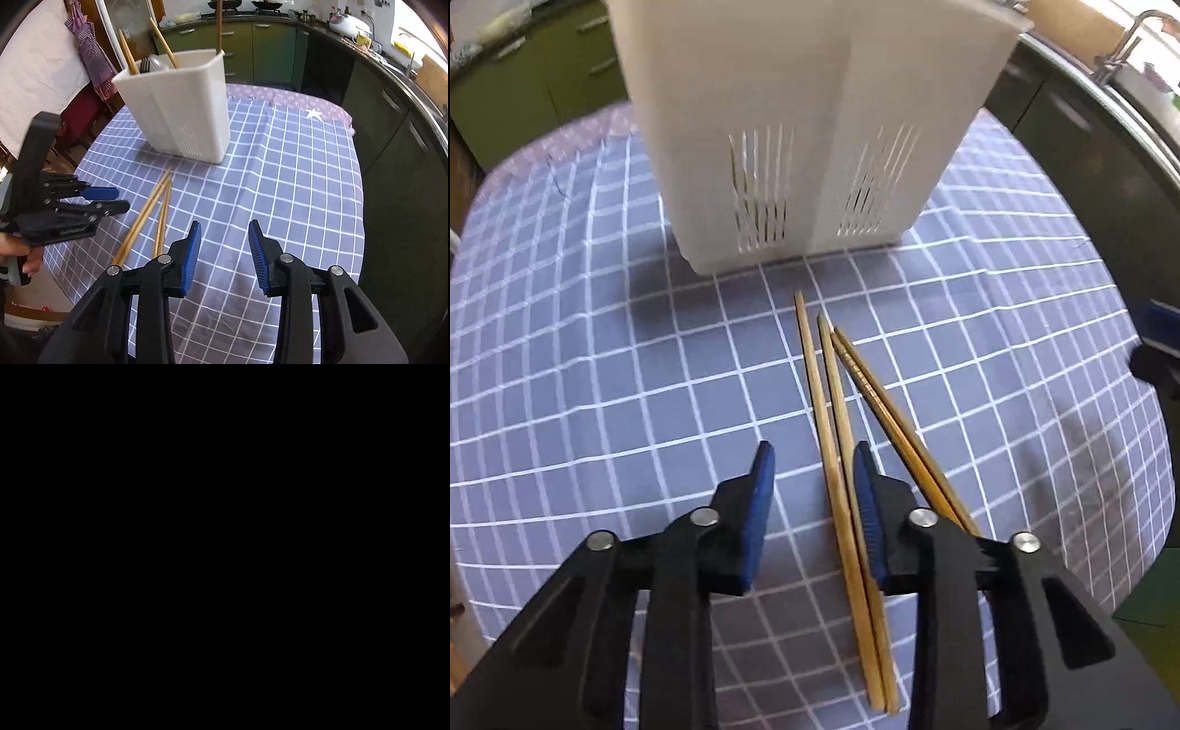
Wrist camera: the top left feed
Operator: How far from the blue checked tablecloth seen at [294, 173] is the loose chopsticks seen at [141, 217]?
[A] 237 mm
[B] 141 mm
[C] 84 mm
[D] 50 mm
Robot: [A] 237 mm
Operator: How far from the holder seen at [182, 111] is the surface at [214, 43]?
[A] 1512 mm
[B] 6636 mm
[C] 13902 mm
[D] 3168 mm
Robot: [A] 1512 mm
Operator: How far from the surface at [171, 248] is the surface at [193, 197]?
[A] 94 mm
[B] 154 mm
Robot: [B] 154 mm
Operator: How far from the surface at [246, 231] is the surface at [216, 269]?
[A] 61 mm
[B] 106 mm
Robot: [A] 61 mm
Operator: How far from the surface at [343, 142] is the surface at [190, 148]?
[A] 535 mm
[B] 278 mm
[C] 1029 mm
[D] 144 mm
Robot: [B] 278 mm
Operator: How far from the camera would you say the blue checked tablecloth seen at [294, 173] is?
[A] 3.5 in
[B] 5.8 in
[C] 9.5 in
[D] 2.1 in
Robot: [C] 9.5 in
